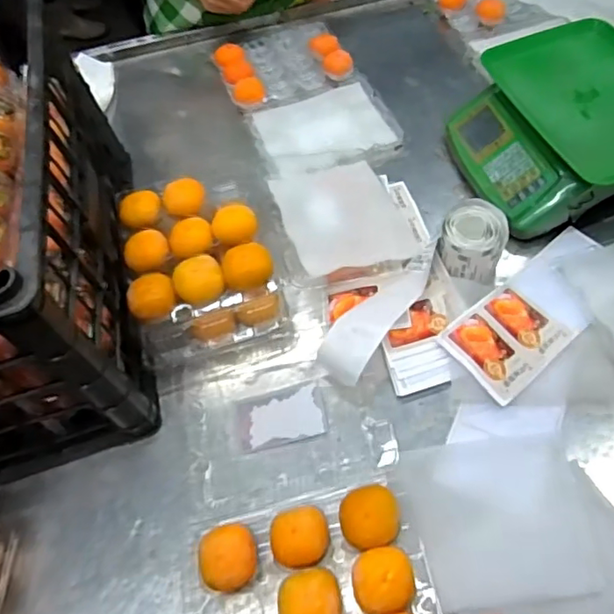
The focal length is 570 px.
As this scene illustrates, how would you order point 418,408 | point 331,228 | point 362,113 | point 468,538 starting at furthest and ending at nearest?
point 362,113 → point 331,228 → point 418,408 → point 468,538

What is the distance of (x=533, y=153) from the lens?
71.4 cm

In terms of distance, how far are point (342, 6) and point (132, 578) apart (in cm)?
100.1

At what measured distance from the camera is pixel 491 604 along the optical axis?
1.806 ft

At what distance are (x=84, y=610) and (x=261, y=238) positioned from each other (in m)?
0.42

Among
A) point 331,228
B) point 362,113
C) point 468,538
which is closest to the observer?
point 468,538

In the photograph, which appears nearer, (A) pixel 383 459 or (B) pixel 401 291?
(A) pixel 383 459

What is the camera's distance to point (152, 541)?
0.62 m

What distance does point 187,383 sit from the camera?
68.9cm

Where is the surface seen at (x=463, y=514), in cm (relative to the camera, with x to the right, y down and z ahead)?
(15.9, 20.6, 58.5)

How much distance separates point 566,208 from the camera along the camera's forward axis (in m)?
0.70

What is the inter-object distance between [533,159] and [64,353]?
1.942ft

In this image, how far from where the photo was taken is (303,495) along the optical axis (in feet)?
2.03

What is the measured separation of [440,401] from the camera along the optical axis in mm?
647

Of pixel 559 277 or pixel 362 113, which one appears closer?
pixel 559 277

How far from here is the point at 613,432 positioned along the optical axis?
0.61 meters

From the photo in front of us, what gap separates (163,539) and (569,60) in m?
0.80

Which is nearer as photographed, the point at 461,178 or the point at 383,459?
the point at 383,459

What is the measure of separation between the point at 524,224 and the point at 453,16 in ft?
1.69

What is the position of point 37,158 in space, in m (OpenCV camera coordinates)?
(-0.235, -0.133, 0.518)

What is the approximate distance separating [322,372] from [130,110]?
24.84 inches

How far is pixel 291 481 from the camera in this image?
62.8 cm

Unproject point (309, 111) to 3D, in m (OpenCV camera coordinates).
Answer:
(0.004, -0.319, 0.901)
